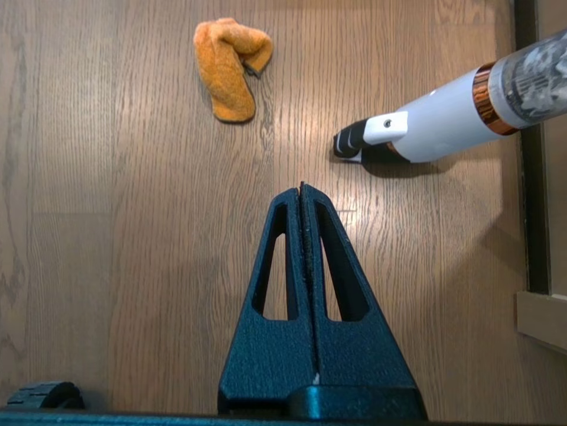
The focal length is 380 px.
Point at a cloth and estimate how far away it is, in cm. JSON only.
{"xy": [229, 68], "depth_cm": 52.5}
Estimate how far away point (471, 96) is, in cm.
37.9
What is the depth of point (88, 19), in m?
0.619
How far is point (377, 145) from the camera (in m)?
0.499
